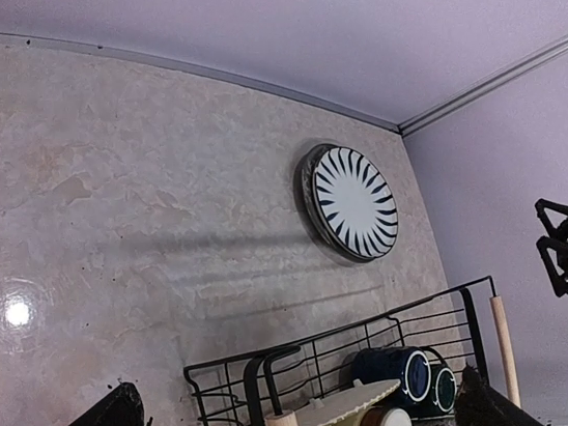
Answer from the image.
### Tell me how far it is between point column 323, row 138 and point column 533, row 28. Report lengths in m.
Point column 323, row 138 and point column 533, row 28 sit about 0.528 m from each other.

### Can you tell how far point column 335, row 289 is from the camera? Report lengths in m.
The distance between the lens and point column 335, row 289 is 0.544 m.

### If I'm looking through this camera, how far away is point column 360, row 310? Report lengths in m.
Point column 360, row 310 lies at roughly 0.566 m from the camera.

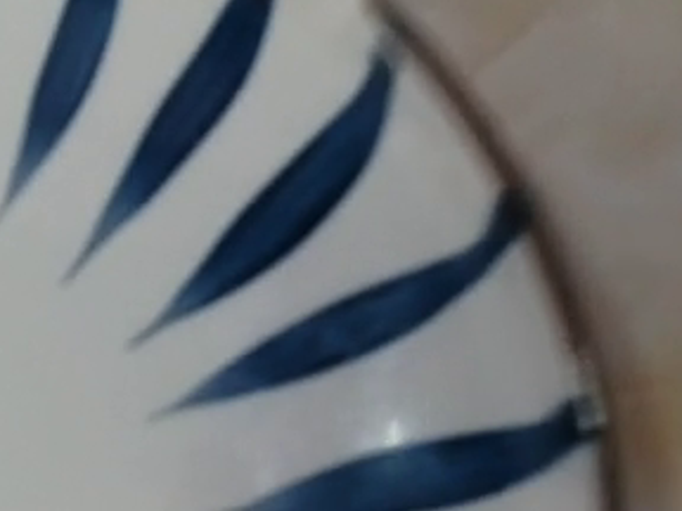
### Tell me how far it is between point column 197, row 438 and point column 143, row 443. Report lengths in m.
Point column 197, row 438 and point column 143, row 443 sit about 0.007 m from each other.

### Can you tell how far point column 219, row 292 is from the camera? Report lengths in m.
The distance between the lens and point column 219, row 292 is 0.155 m.

### If I'm looking through this camera, how far away is point column 233, row 509? Report lengths in m.
Point column 233, row 509 lies at roughly 0.149 m from the camera.

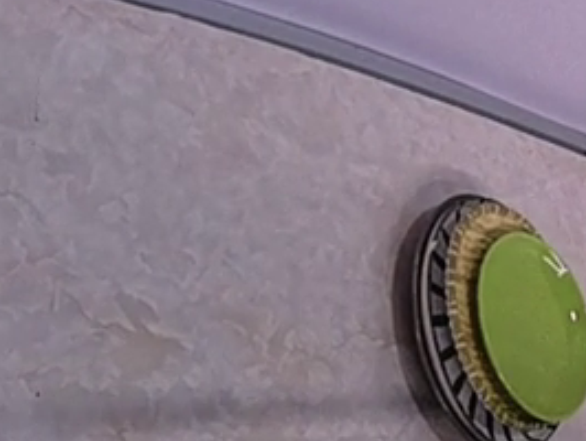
### Tell me how far it is between point column 311, row 413 and point column 567, row 371. Report lengths in m.
Point column 311, row 413 and point column 567, row 371 sit about 0.242 m from each other.

### Can you tell how far point column 360, row 203 is from the camera? Report lengths in m.
The distance between the lens and point column 360, row 203 is 0.560 m.

### If I'm looking through this camera, how far away is point column 567, row 371? Report lengths in m.
Point column 567, row 371 lies at roughly 0.592 m from the camera.

